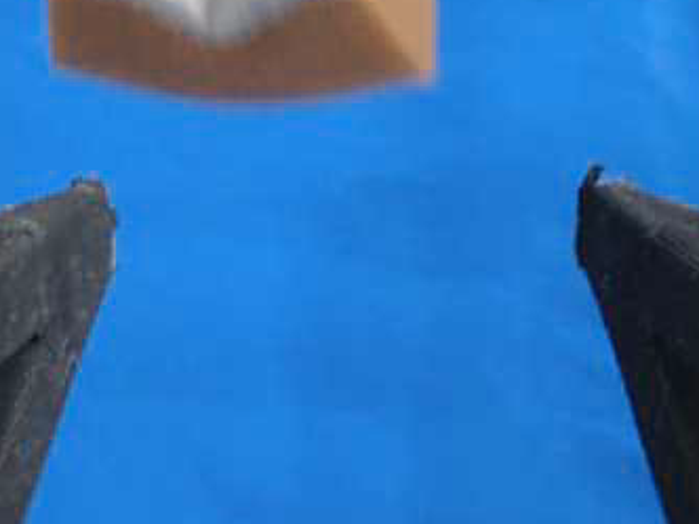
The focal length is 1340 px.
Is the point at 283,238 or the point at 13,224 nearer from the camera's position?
the point at 13,224

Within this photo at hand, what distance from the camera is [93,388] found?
1.101 feet

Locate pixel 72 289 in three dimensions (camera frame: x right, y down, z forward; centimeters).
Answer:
(-3.1, 0.3, 15.0)

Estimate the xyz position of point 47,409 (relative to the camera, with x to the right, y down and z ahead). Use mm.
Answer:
(-32, 16, 145)

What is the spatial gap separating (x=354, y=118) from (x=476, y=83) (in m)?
0.035

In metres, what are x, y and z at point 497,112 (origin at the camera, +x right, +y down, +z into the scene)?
(0.040, -0.041, 0.364)

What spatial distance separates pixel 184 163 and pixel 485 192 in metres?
0.081

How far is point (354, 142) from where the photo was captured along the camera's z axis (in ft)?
1.182

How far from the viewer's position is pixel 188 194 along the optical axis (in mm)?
356

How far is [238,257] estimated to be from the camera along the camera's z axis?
1.143ft

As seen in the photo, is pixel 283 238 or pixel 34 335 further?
pixel 283 238

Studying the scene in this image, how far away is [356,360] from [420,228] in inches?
1.56

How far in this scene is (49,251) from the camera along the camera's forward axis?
14.0cm

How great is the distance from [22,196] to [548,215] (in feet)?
0.459

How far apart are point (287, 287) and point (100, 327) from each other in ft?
0.159

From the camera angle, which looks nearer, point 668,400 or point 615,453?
point 668,400

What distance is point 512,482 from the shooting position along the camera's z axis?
1.067 feet

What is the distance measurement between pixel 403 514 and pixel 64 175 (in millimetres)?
127

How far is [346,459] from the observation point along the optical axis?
1.077 feet

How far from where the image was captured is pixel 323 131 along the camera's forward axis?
0.362 meters

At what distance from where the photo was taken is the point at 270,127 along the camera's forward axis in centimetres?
36.2
